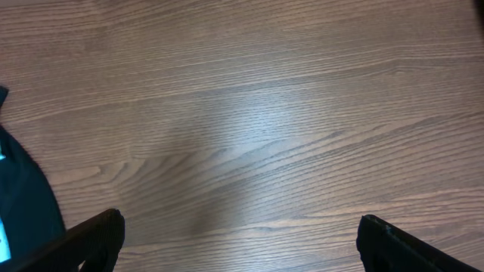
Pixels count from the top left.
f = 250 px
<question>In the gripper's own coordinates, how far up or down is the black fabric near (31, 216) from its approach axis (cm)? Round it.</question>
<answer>It's 18 centimeters down in the gripper's frame.</answer>
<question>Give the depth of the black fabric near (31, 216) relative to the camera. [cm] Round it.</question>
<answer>Estimated at 34 centimeters.</answer>
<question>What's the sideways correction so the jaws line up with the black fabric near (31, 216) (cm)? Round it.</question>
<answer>Around 30 centimeters to the left.</answer>
